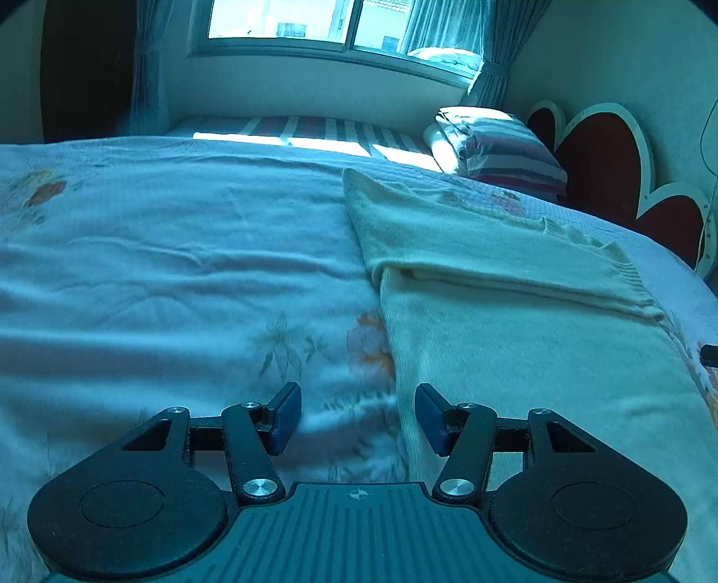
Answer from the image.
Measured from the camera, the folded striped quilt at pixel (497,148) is 113.0cm away.
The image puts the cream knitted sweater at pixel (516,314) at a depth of 23.7cm.
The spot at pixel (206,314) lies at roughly 18.4cm from the camera.
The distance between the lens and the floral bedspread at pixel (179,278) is 20.0cm.
